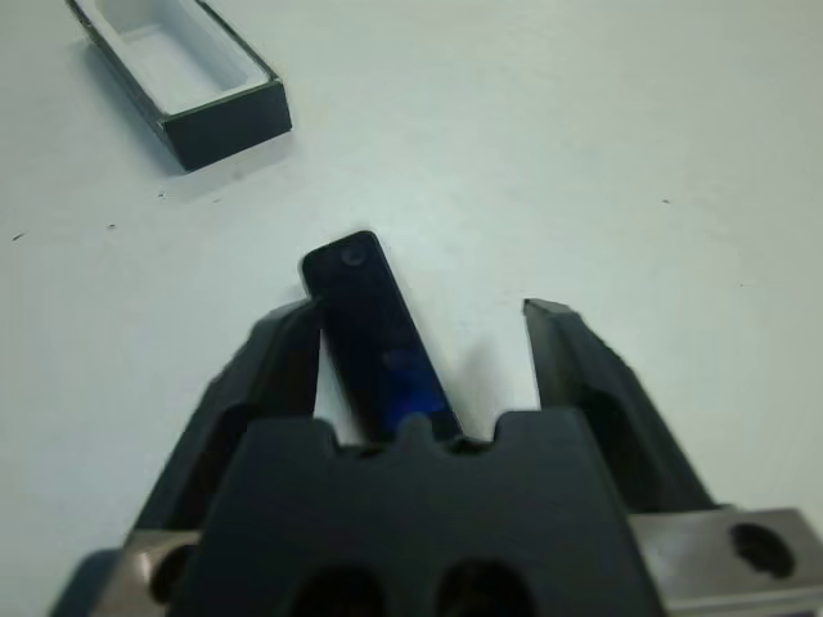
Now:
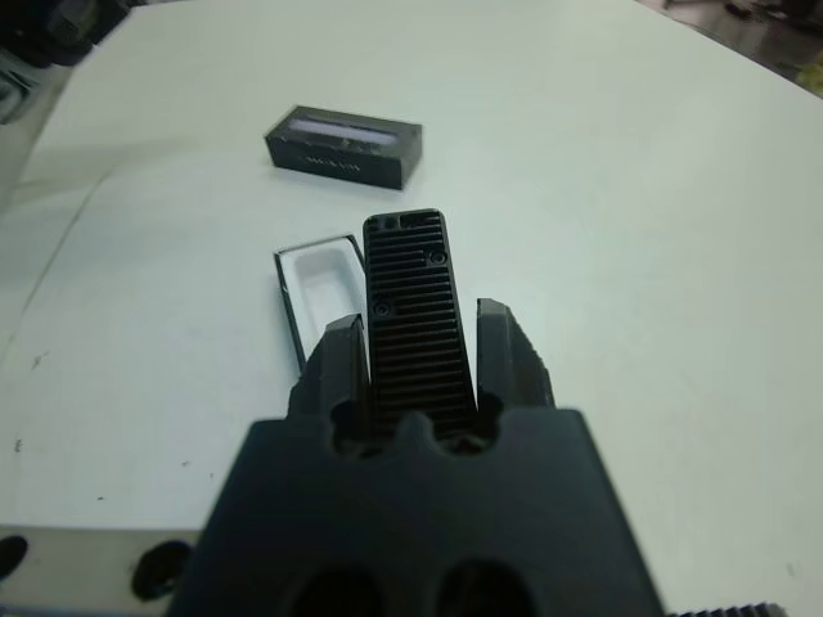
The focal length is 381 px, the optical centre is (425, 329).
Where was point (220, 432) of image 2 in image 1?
[50, 196]
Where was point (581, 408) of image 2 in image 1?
[482, 105]
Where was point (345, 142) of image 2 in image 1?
out of view
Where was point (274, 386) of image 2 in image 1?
[108, 140]
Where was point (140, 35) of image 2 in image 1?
out of view
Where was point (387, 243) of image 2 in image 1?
moved
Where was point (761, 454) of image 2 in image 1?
[651, 118]
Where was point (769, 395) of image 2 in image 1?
[649, 75]
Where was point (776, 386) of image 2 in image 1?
[653, 68]
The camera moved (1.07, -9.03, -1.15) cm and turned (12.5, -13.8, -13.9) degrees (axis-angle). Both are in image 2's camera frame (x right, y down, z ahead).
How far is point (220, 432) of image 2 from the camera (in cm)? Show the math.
In image 1: (50, 196)
Lens distortion: too large to triangulate
Estimated depth ≈ 18.1 cm
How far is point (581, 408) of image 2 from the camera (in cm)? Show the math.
In image 1: (482, 105)
Lens distortion: small
Corrected for the turn = (482, 105) rotated by (-12.5, 13.8, 13.9) degrees = (614, 222)
Disparity in y = 222 − 408 = -186 px
Pixels from centre = 222 − 329 = -107 px
Depth = (focal length × move down − pixels from centre × move ahead) / disparity = (381 × (-9.03) − (-107) × (-1.15)) / (-186) = (-3440.43 − 123.05) / (-186) = -3563.48 / (-186) = 19.2 cm
